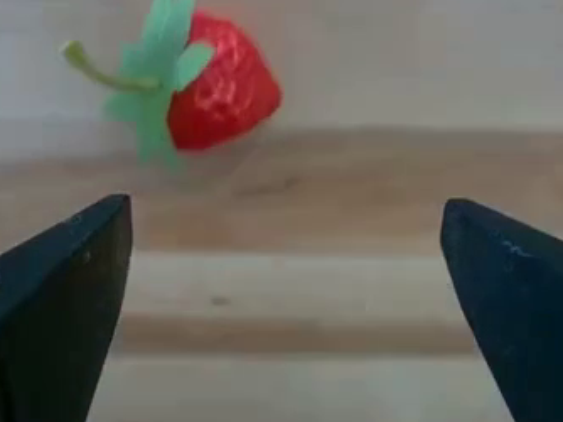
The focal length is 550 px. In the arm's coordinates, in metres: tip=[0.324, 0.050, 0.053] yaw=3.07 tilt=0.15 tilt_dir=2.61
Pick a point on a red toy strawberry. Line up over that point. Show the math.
Red toy strawberry: pixel (218, 93)
Going straight down, the gripper lands at: (250, 139)
Error right in the picture ≈ -0.012 m
Error up in the picture ≈ 0.024 m
Picture right, in the arm's axes = (cos(yaw), sin(yaw)) = (cos(3.07), sin(3.07)) = (-0.997, 0.072)
Picture up, in the arm's axes = (-sin(yaw), cos(yaw)) = (-0.072, -0.997)
Move = error right × picture right + error up × picture up = -0.012 × (-0.997, 0.072) + 0.024 × (-0.072, -0.997) = (0.010, -0.025) m
New position = tip + move = (0.324, 0.050) + (0.010, -0.025) = (0.334, 0.025) m
Length of the move = √(0.010² + (-0.025)²) = 0.027 m
Lined up already (within 0.02 m)? 0.027 ≥ 0.02, so no
